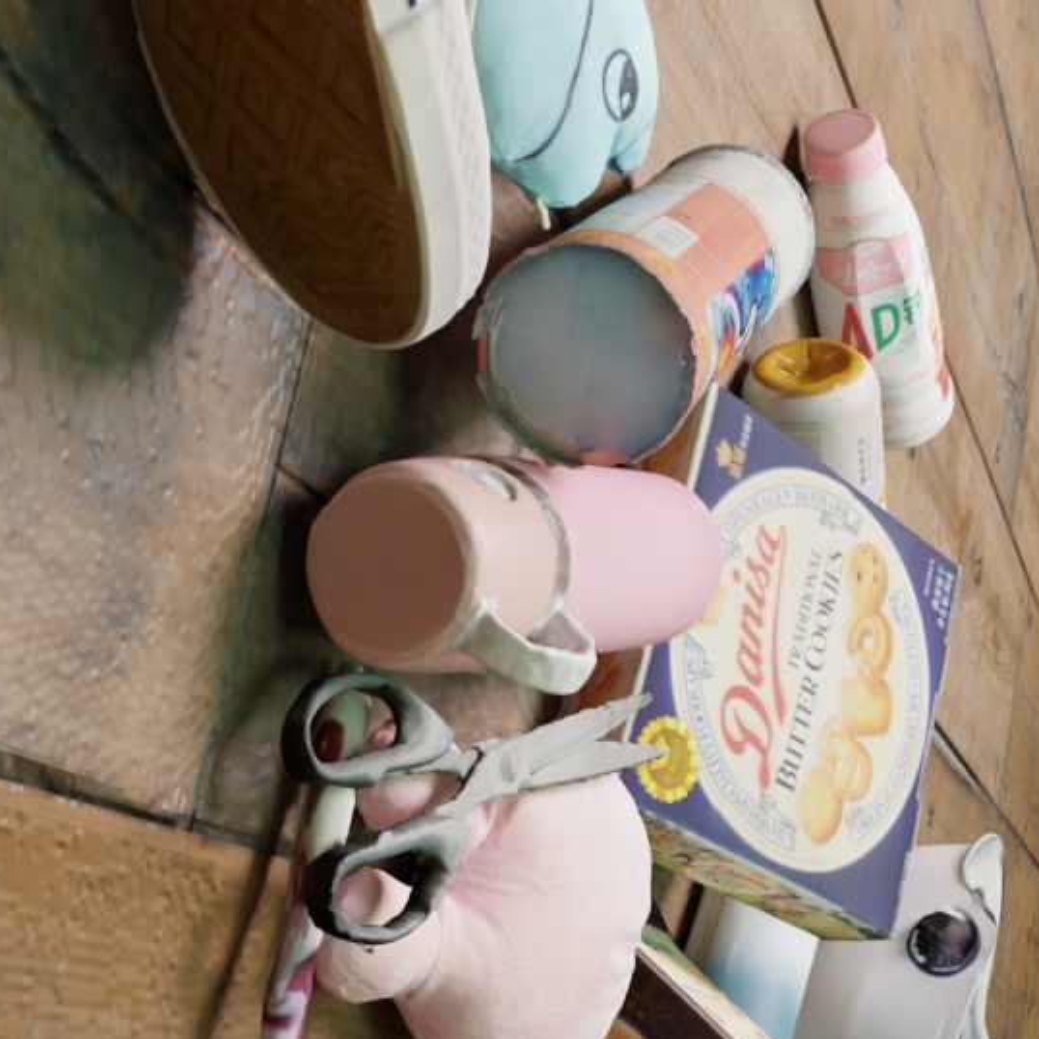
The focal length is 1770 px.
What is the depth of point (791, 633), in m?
0.723
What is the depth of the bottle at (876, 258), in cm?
96.1
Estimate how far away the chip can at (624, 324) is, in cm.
60.9
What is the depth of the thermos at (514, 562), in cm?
56.5
